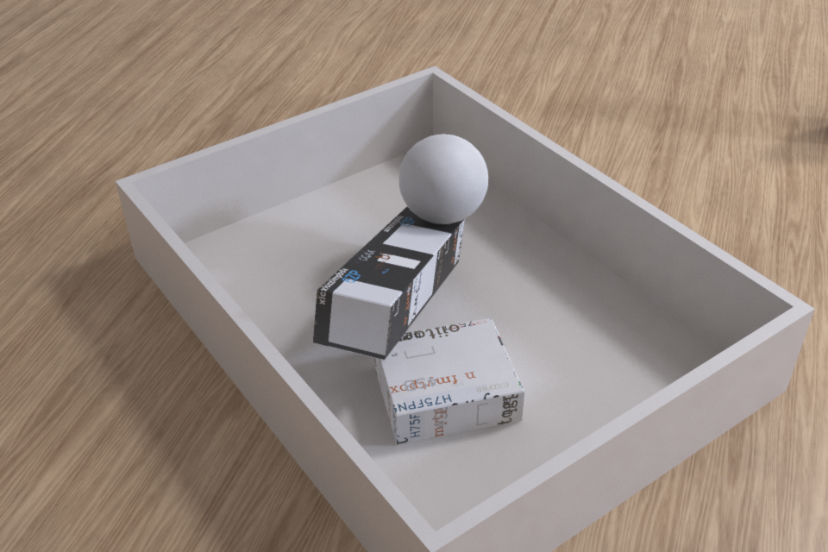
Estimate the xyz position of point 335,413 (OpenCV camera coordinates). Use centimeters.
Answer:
(-5.2, 9.1, 63.5)

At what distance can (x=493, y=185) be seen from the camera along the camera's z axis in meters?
0.831

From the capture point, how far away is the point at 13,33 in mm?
1078

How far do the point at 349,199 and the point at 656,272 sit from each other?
0.886 feet

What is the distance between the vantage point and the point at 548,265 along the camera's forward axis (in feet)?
2.458

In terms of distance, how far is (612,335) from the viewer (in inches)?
27.07

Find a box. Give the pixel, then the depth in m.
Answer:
(385, 285), 0.601 m

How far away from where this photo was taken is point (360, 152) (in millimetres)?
839

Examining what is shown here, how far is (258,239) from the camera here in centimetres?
77.9

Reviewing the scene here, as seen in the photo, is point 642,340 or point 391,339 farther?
point 642,340

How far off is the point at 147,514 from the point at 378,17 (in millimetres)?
691

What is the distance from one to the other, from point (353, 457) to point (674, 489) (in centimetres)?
20.9

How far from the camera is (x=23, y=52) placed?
3.421ft

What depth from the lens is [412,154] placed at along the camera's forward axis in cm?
69.3

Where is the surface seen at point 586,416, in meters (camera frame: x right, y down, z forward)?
(0.114, 0.092, 0.630)

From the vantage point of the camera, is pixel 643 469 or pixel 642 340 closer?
pixel 643 469

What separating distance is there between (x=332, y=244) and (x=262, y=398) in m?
0.191

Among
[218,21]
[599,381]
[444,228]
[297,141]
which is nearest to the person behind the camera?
[599,381]
